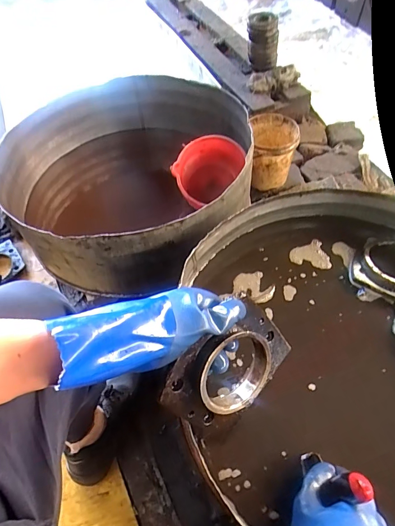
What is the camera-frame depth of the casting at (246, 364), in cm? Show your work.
Edge pixels: (272, 321), (181, 418)
Actual size parallel to the image plane ≈ 15.9 cm
Size in the image = sqrt((272 - 181)^2 + (418 - 321)^2) = 133 px
Focal length ≈ 350 px
Depth = focal length * actual size / size in the image = 350 * 15.9 / 133 = 41.8 cm
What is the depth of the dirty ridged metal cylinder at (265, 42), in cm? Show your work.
Edge pixels: (262, 11), (264, 71)
Actual size parallel to the image plane ≈ 24.3 cm
Size in the image = sqrt((264 - 262)^2 + (71 - 11)^2) = 60 px
Depth = focal length * actual size / size in the image = 350 * 24.3 / 60 = 141.8 cm
